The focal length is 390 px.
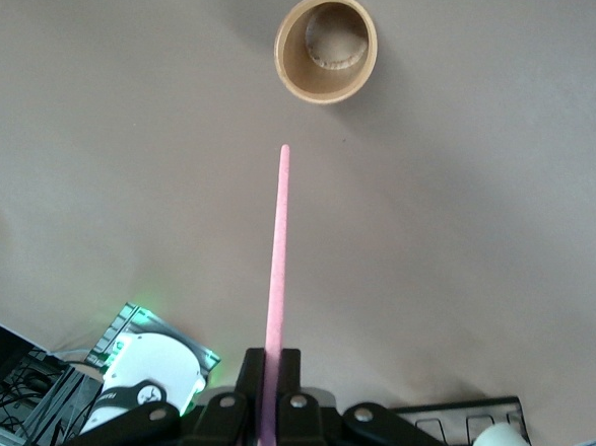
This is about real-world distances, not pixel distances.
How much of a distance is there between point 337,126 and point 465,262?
256 mm

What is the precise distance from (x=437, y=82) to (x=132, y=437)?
0.432 metres

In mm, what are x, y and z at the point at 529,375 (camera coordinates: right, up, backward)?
(372, -246, -619)

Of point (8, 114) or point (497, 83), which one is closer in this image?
point (497, 83)

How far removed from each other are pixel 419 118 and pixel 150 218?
396 mm

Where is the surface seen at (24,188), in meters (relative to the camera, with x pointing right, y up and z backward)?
(-0.410, 0.053, -0.589)

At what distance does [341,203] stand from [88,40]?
36.1 centimetres

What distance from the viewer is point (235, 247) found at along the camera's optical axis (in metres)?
0.582

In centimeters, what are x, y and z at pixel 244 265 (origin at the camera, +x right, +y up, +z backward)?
(-8.2, -6.4, -59.7)

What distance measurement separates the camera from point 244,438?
4.42 inches

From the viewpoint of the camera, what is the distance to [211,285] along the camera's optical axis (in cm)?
62.8

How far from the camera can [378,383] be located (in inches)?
26.95

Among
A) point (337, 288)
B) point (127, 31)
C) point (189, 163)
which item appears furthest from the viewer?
point (337, 288)

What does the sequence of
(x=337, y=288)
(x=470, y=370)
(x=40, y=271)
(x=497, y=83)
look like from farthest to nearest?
(x=40, y=271)
(x=470, y=370)
(x=337, y=288)
(x=497, y=83)

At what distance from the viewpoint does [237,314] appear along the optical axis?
65.3cm

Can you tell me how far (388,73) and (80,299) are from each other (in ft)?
2.069

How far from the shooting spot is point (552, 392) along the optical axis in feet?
2.067

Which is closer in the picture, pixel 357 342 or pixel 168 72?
pixel 168 72

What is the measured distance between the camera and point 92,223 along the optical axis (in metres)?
0.602

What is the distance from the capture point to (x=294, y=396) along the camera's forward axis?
0.119 metres

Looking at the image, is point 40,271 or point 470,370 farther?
point 40,271

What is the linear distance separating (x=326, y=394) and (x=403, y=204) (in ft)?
1.322

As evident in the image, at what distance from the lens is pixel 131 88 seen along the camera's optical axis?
0.484 metres
